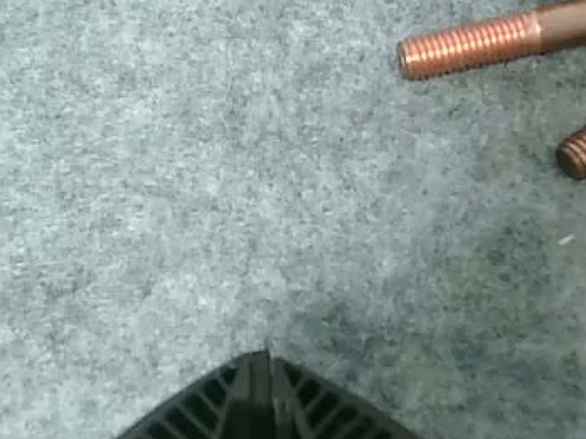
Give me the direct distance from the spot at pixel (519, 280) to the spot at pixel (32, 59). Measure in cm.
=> 11.8 centimetres
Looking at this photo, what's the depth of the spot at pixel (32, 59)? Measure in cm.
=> 17.5 centimetres
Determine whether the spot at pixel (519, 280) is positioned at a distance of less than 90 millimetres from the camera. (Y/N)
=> N
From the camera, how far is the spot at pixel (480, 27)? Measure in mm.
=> 163 millimetres
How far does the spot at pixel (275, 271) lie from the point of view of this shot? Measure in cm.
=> 15.9 centimetres
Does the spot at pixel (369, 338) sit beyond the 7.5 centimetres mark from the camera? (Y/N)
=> Y
